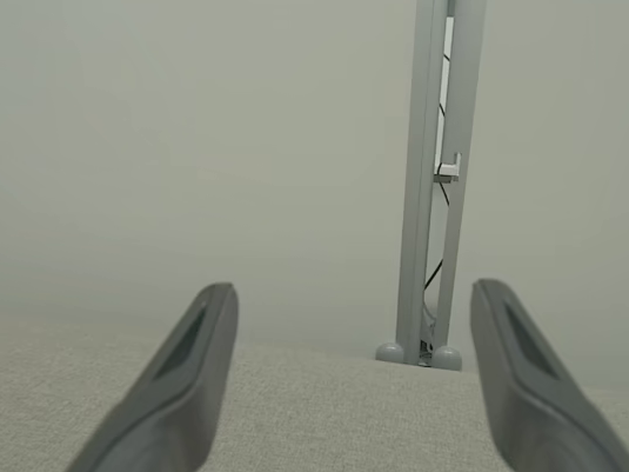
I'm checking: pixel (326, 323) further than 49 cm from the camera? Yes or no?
Yes

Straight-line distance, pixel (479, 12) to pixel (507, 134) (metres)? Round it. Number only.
0.14

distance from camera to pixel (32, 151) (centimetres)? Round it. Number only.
78

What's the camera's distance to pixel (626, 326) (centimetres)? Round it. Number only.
68

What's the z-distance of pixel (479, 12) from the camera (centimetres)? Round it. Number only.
64

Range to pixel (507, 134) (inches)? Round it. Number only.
26

